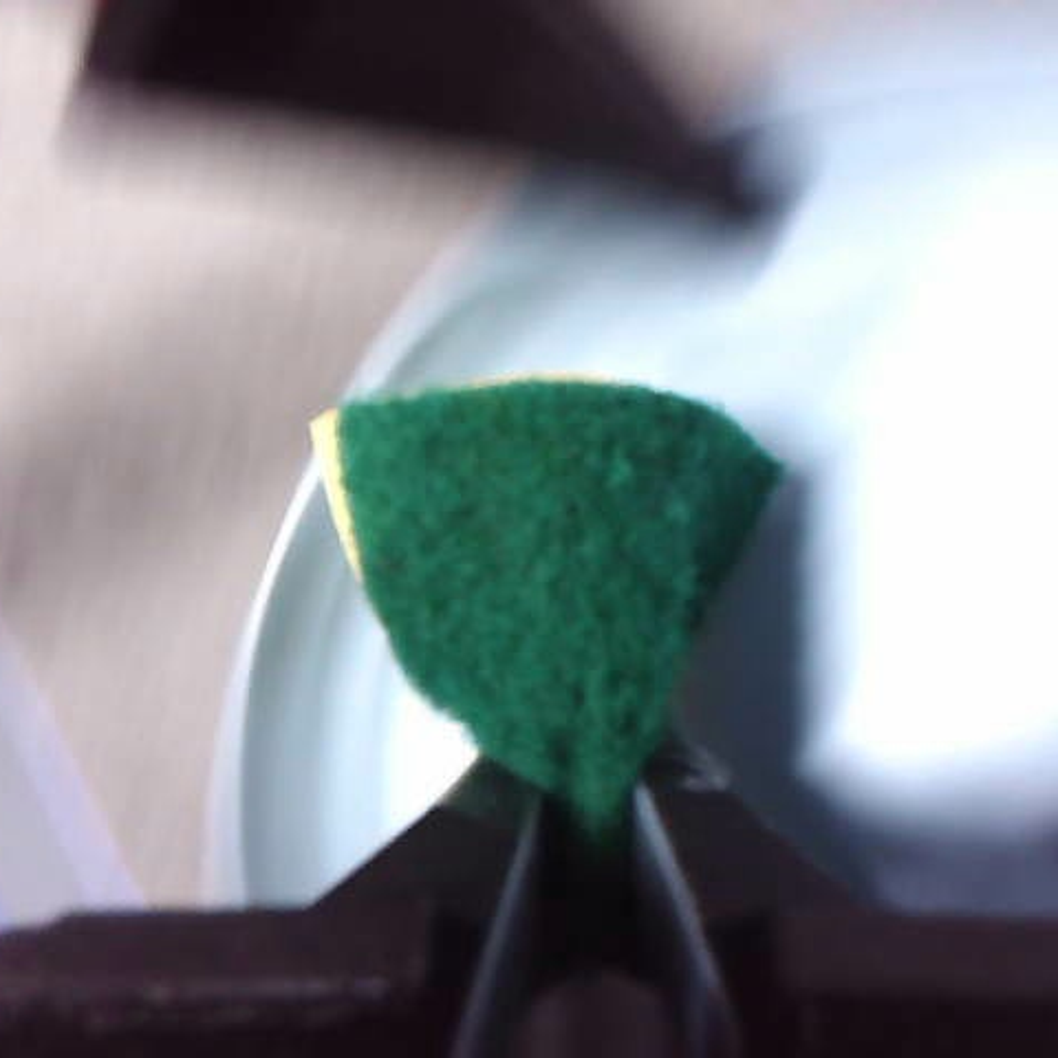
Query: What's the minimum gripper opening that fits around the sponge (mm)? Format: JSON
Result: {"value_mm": 48}
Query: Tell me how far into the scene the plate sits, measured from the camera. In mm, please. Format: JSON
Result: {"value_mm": 153}
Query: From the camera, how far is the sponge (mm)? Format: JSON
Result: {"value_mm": 114}
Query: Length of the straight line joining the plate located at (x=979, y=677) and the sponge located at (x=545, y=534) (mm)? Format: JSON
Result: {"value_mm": 79}
